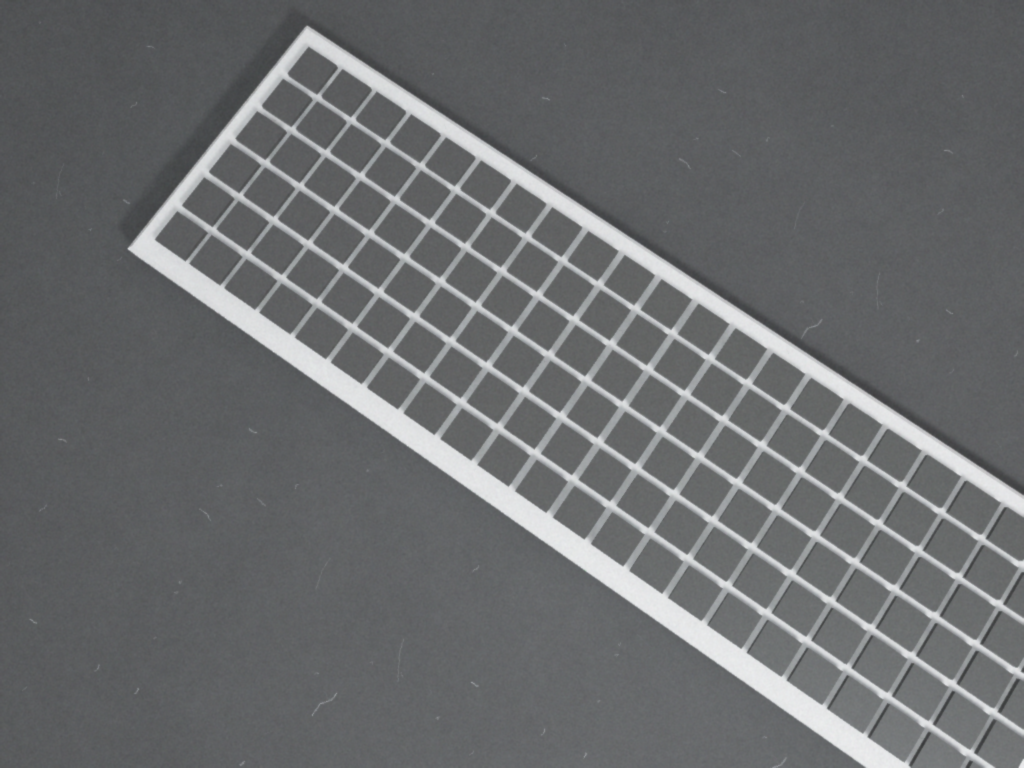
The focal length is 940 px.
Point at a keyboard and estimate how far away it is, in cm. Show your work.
Pixel: (614, 411)
Endpoints: (550, 544), (722, 298)
Size in pixels = √((722 - 550)² + (544 - 298)²) = 300 px
Real size ≈ 12.9 cm
Distance = focal length × real size / size in pixels = 940 × 12.9 / 300 = 40.4 cm
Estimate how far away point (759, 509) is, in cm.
38.9
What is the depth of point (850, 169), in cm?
43.4
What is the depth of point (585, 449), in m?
0.393
